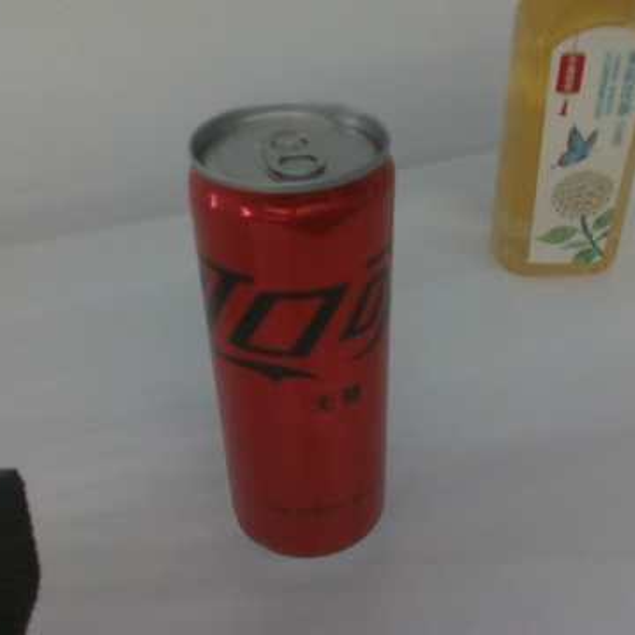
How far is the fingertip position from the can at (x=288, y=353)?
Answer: 105 millimeters from the fingertips.
